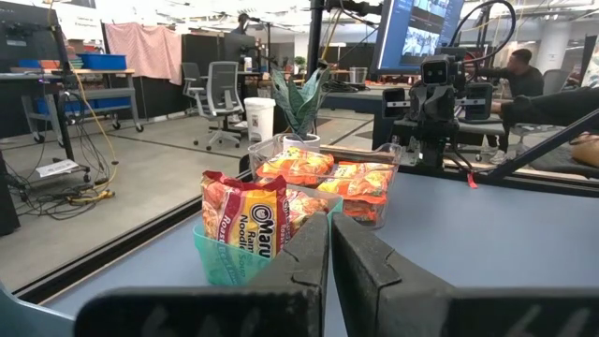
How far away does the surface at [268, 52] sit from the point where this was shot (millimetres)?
4805 mm

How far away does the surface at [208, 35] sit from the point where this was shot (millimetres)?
5418 mm

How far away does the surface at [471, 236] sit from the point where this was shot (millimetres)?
459 mm

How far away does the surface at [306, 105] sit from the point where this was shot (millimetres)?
708 mm

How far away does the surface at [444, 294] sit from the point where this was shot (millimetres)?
37 mm

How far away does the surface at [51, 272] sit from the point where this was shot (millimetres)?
358 mm

